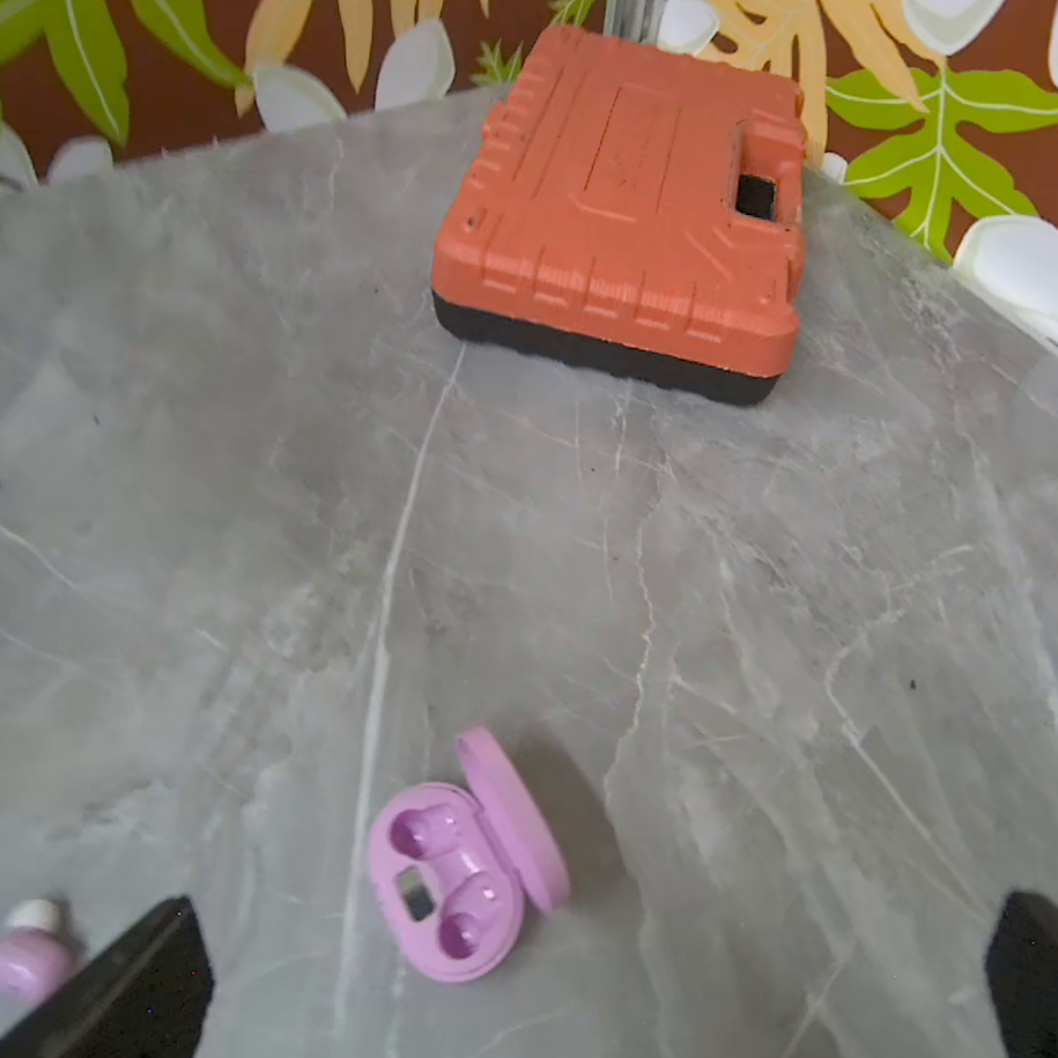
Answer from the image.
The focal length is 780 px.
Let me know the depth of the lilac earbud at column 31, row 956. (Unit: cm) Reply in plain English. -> Along the camera's viewing axis, the lilac earbud at column 31, row 956 is 23.0 cm out.
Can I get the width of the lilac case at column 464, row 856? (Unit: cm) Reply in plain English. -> The real-world width of the lilac case at column 464, row 856 is close to 5.5 cm.
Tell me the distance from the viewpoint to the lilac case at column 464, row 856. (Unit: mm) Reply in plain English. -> Seen from the camera, the lilac case at column 464, row 856 lies at a depth of 257 mm.
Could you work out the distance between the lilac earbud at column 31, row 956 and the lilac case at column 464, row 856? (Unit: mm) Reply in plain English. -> From the lilac earbud at column 31, row 956 to the lilac case at column 464, row 856 it is 127 mm.
